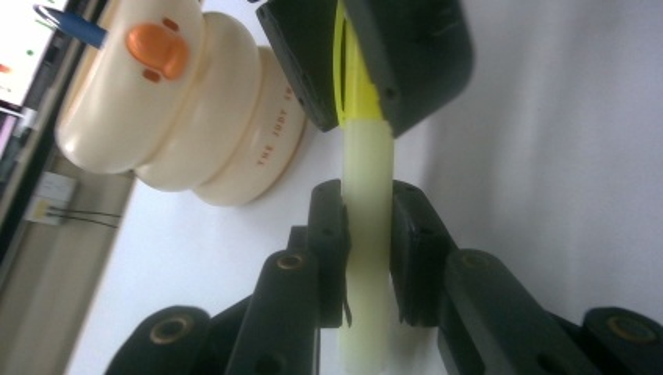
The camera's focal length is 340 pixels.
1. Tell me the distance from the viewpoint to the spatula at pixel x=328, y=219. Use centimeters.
I'd need a view that shows the spatula, and this one doesn't.
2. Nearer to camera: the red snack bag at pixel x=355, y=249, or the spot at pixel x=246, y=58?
I don't see any red snack bag in this image.
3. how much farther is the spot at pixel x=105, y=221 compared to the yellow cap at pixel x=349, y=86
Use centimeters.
121.1 cm behind.
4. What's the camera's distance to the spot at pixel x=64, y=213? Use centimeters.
Around 120.6 cm.
